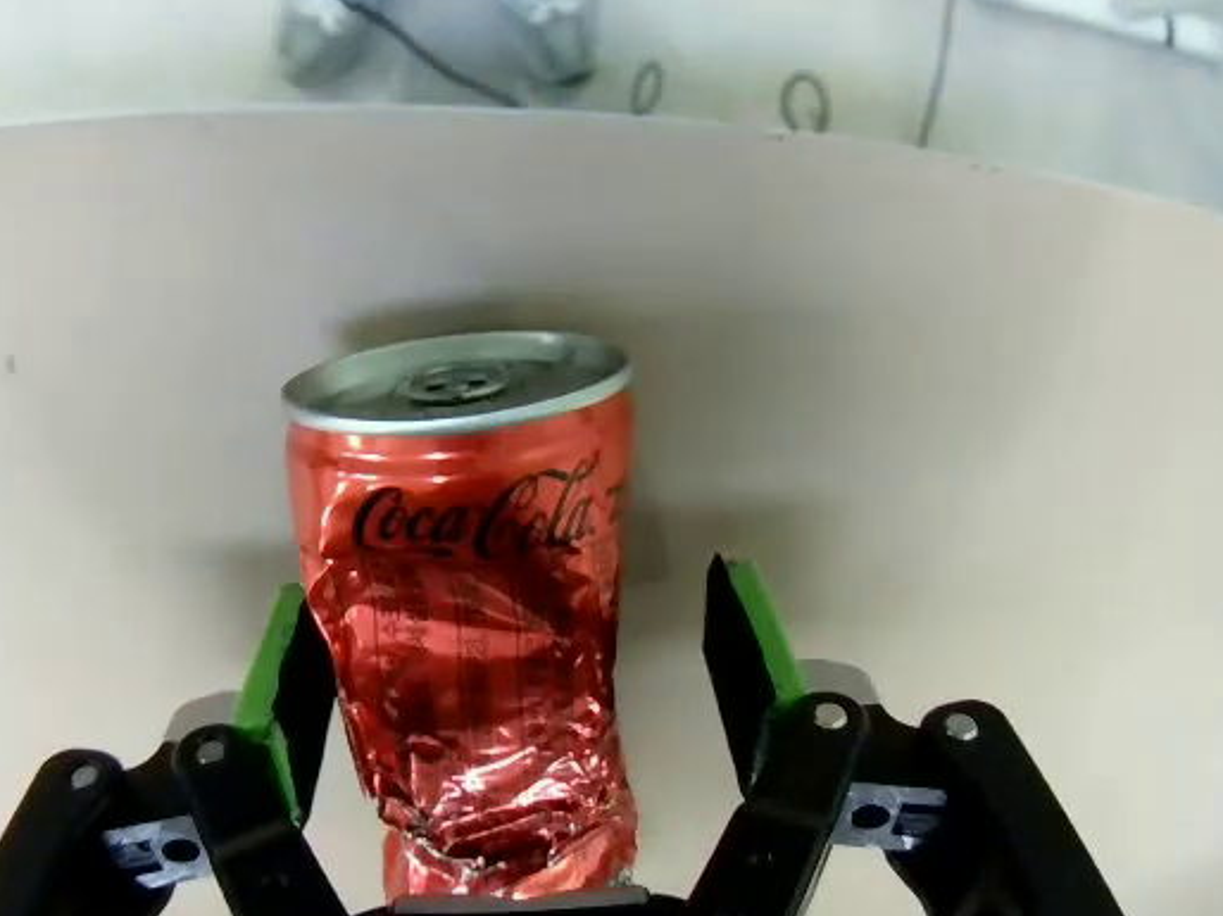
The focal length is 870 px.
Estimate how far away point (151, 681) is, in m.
0.17
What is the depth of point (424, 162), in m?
0.14
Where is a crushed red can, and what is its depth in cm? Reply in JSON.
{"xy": [455, 462], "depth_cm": 10.4}
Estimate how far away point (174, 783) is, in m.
0.10
